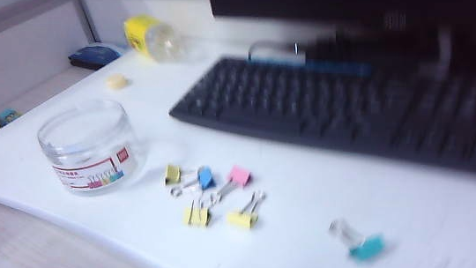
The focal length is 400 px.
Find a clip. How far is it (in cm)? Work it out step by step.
Pixel: (364, 248)
Edge pixels: (329, 231), (379, 251)
Span in the image = sqrt((379 - 329)^2 + (251 - 231)^2) = 54 px
Actual span: about 4.6 cm
Distance from the camera = focal length * actual span / span in the image = 400 * 4.6 / 54 = 34.1 cm
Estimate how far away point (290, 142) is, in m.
0.45
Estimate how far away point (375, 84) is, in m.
0.46
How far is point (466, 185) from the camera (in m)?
0.36
